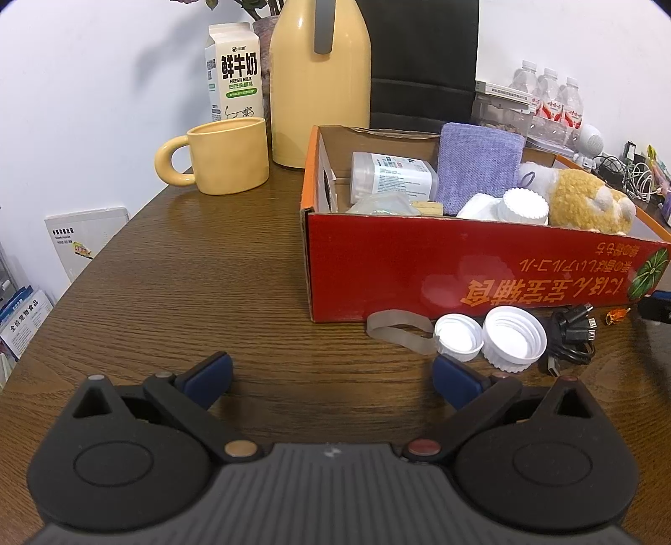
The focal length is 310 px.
depth to the yellow mug at (222, 157) - 0.311 metres.
lens-to-purple cloth at (478, 168) distance - 0.257 metres.
depth of the red cardboard box at (420, 268) - 0.154 metres.
